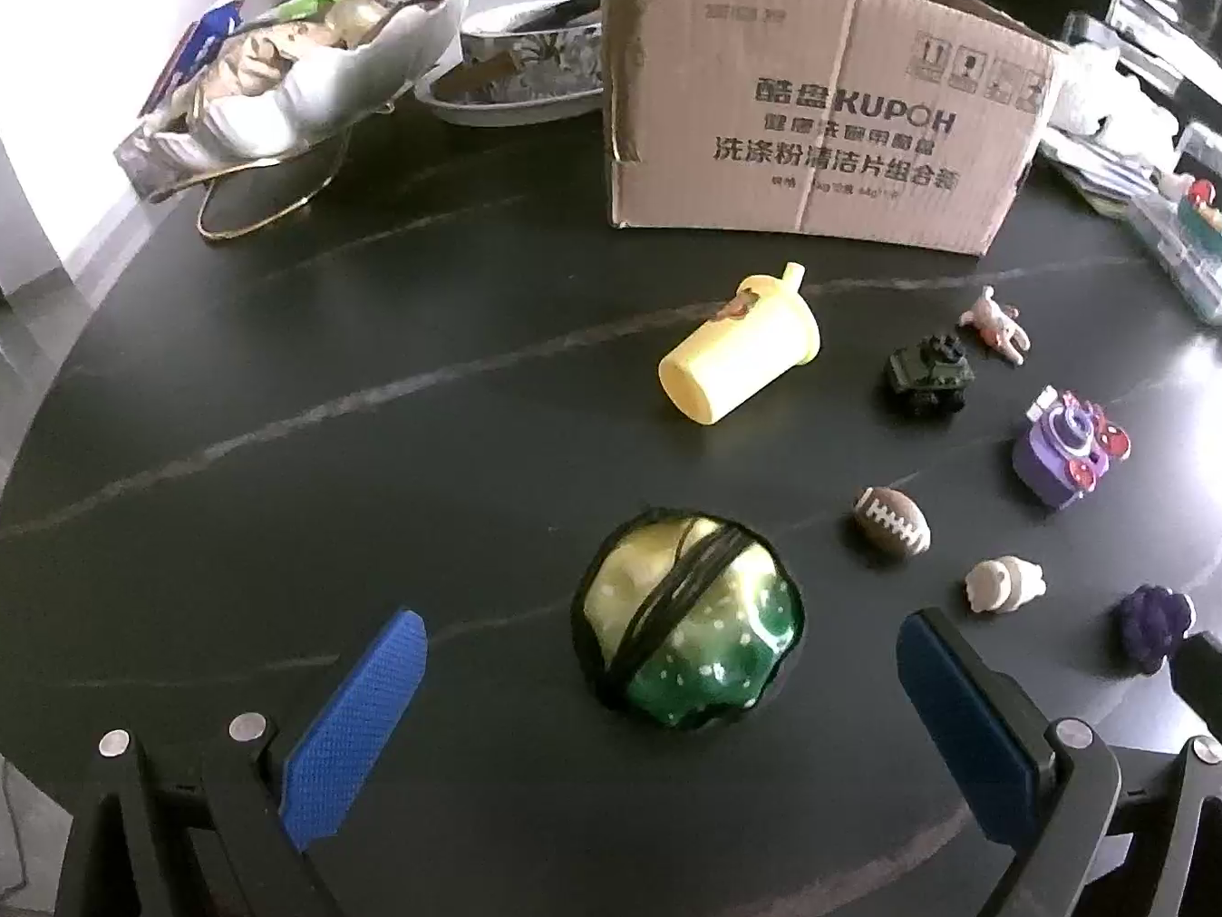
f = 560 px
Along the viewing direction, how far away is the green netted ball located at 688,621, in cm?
about 12.2 centimeters
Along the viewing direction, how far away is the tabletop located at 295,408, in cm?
about 21.9 centimeters
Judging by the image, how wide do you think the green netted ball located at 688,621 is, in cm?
about 5.4 centimeters
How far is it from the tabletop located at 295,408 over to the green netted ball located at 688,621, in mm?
about 207 millimeters
